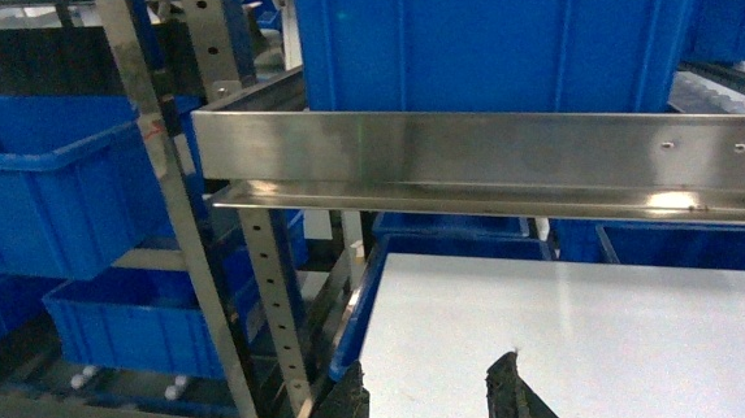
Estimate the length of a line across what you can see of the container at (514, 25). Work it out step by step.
Real size ~ 31.8 cm
Opposite edges: (299, 25), (687, 25)
Apparent size = 687 - 299 = 388 px
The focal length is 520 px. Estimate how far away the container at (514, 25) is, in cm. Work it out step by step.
Distance from the camera = focal length * real size / apparent size = 520 * 31.8 / 388 = 42.6 cm
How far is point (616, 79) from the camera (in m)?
0.436
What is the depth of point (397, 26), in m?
0.441
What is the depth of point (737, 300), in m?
0.507
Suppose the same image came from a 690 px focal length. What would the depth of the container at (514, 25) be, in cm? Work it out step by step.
Distance from the camera = focal length * real size / apparent size = 690 * 31.8 / 388 = 56.6 cm
